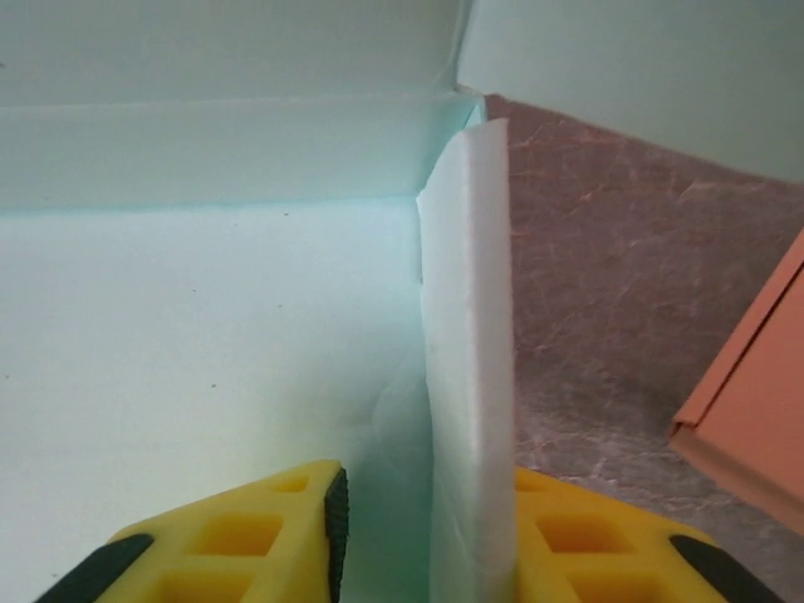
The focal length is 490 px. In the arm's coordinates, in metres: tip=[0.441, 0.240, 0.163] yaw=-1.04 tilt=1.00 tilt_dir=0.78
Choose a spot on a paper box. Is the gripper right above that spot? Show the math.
Paper box: at (246, 258)
Going straight down, the gripper lands at: (416, 485)
Gap right in the picture ≈ -0.026 m
Gap up in the picture ≈ 0.042 m
Picture right, in the arm's axes = (cos(yaw), sin(yaw)) = (cos(-1.04), sin(-1.04)) = (0.506, -0.862)
Picture up, in the arm's axes = (-sin(yaw), cos(yaw)) = (0.862, 0.506)
Move = gap right × picture right + gap up × picture up = -0.026 × (0.506, -0.862) + 0.042 × (0.862, 0.506) = (0.023, 0.044) m
Goal = tip + move = (0.441, 0.240) + (0.023, 0.044) = (0.464, 0.284) m
Distance to move = √(0.023² + 0.044²) = 0.050 m
Lined up (within 0.02 m)? 0.050 ≥ 0.02, so no
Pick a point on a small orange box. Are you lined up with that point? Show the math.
Small orange box: at (738, 427)
Going straight down, the gripper lands at: (416, 485)
Gap right in the picture ≈ 0.082 m
Gap up in the picture ≈ 0.026 m
Picture right, in the arm's axes = (cos(yaw), sin(yaw)) = (cos(-1.04), sin(-1.04)) = (0.506, -0.862)
Picture up, in the arm's axes = (-sin(yaw), cos(yaw)) = (0.862, 0.506)
Move = gap right × picture right + gap up × picture up = 0.082 × (0.506, -0.862) + 0.026 × (0.862, 0.506) = (0.064, -0.058) m
Goal = tip + move = (0.441, 0.240) + (0.064, -0.058) = (0.505, 0.182) m
Distance to move = √(0.064² + (-0.058)²) = 0.086 m
Lined up (within 0.02 m)? 0.086 ≥ 0.02, so no
